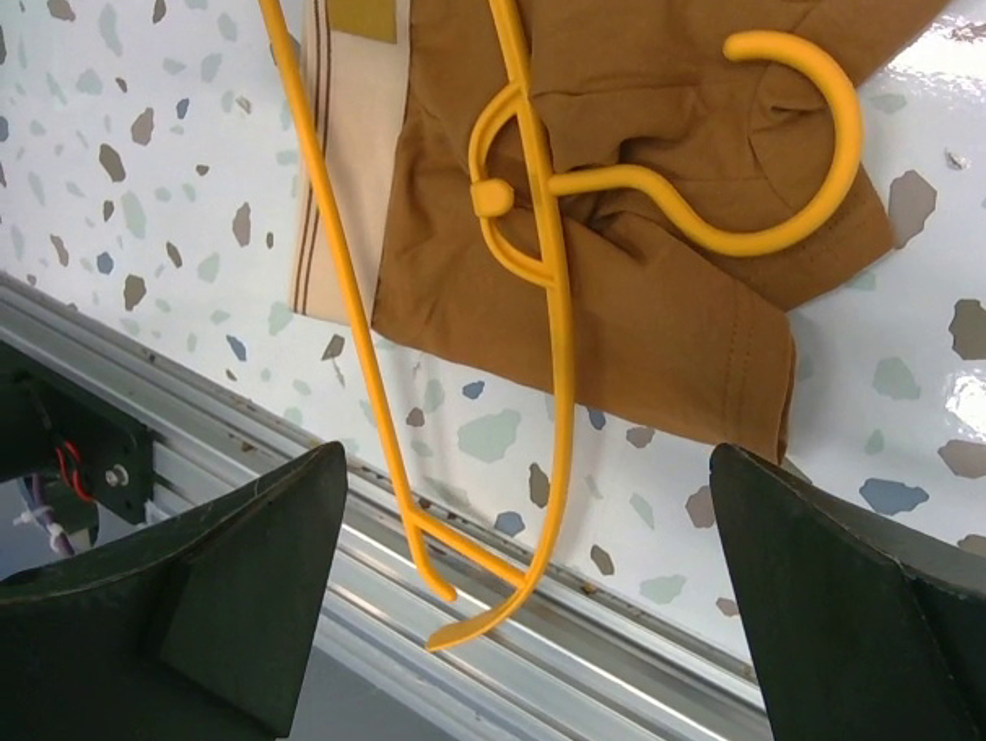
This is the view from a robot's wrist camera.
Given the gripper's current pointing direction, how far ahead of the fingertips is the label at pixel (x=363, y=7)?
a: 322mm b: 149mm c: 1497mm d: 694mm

b

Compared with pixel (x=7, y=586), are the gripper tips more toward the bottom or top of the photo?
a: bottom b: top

b

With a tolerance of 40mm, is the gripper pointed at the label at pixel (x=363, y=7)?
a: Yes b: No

b

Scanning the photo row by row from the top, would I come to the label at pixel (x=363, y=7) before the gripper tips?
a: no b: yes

b

